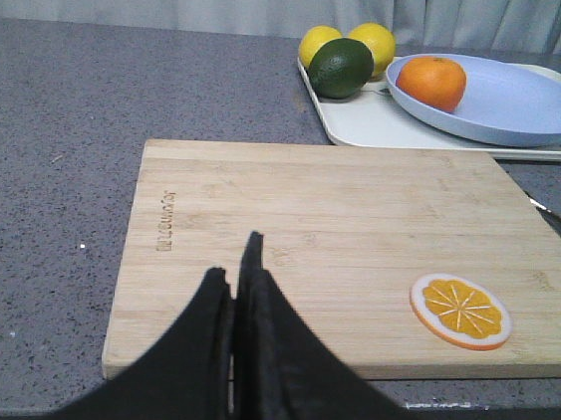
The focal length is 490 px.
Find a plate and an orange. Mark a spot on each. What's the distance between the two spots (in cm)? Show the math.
Plate: pixel (508, 107), depth ≈ 61.4 cm
Orange: pixel (433, 80), depth ≈ 52.5 cm
Difference across the image ≈ 12.8 cm
Depth difference = 61.4 - 52.5 = 8.9 cm
Straight-line distance = √(difference across the image² + depth difference²) = √(12.8² + 8.9²) = 15.6 cm
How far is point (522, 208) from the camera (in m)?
0.404
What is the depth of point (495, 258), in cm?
34.8
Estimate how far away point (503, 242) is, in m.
0.363
